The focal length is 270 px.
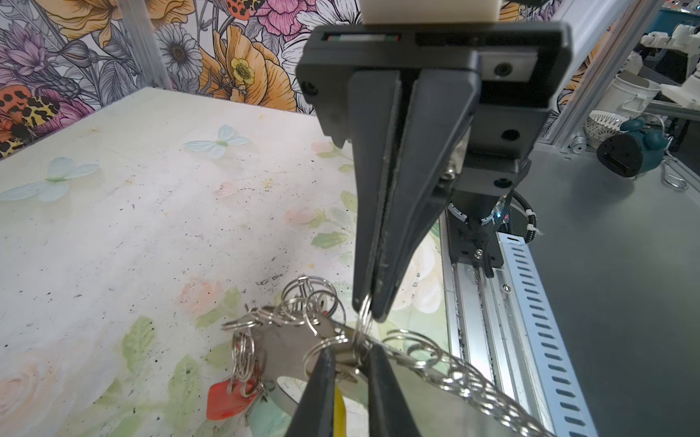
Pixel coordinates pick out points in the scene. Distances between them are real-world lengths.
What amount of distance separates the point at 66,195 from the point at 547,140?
919mm

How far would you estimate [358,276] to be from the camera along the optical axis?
8.8cm

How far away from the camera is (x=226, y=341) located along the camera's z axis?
286mm

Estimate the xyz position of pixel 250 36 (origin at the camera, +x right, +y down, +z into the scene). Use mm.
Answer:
(-233, -400, 630)

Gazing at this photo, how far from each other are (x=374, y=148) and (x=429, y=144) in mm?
18

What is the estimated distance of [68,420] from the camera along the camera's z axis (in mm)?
235

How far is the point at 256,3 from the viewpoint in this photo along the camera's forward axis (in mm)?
583

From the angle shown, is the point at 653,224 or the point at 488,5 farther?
the point at 653,224

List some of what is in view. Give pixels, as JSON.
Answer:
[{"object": "yellow key", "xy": [338, 412]}]

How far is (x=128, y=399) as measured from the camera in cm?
24.7

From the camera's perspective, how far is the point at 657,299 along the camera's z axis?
0.36 m

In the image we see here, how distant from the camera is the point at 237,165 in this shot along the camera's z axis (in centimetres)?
48.7

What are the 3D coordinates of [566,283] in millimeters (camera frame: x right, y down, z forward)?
(292, 81, 371)

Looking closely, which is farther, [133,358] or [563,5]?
[563,5]

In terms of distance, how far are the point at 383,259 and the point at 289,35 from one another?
678mm

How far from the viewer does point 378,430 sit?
66 mm

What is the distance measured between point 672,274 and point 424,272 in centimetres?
36.9

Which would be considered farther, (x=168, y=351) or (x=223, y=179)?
(x=223, y=179)
